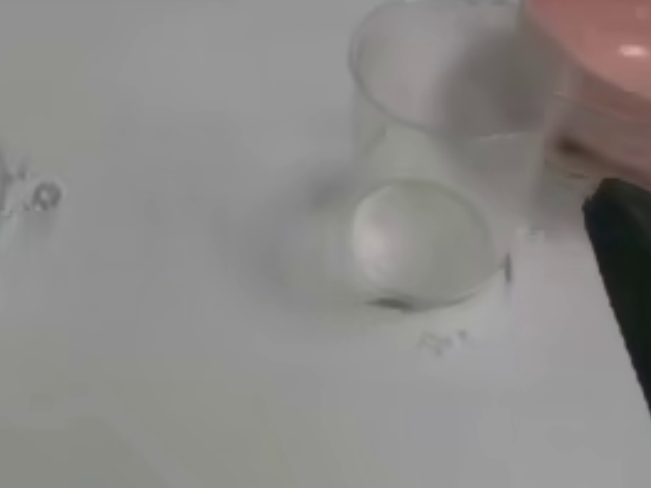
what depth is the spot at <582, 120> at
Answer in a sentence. Along the camera's viewing axis, the spot at <582, 120> is 0.362 m out.
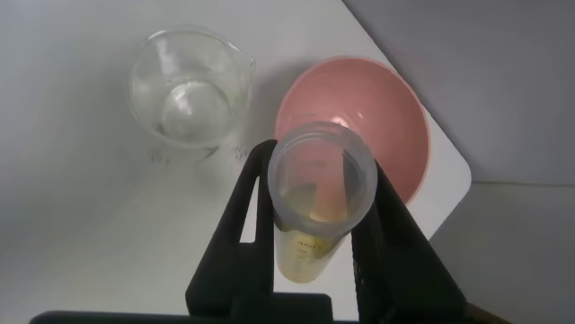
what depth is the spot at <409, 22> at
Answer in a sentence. Along the camera's viewing axis, the spot at <409, 22> is 0.288 m out.
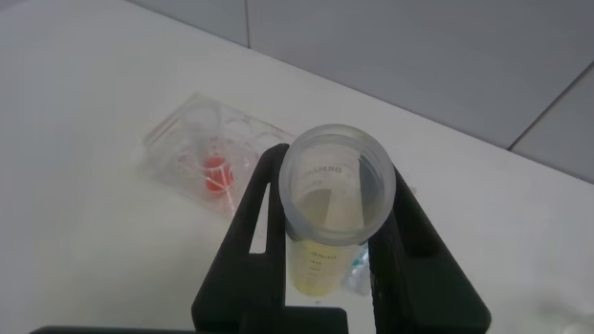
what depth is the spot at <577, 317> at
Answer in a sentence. Along the camera's viewing axis, the spot at <577, 317> is 0.279 m out.
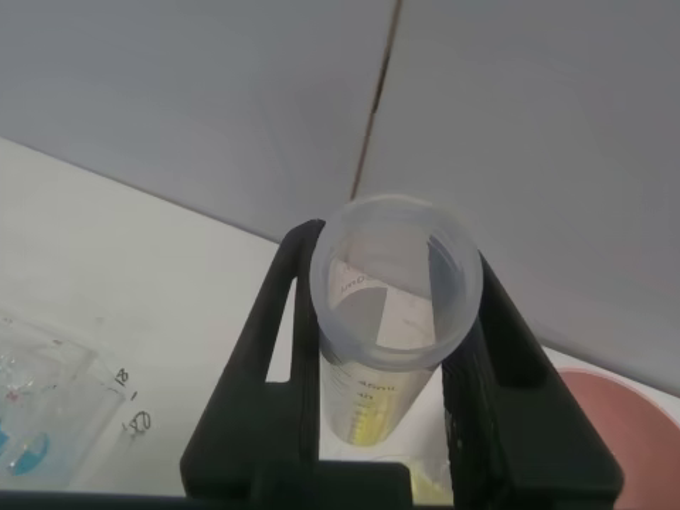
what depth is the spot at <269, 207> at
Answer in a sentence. Along the camera's viewing axis, the spot at <269, 207> is 0.406 m out.
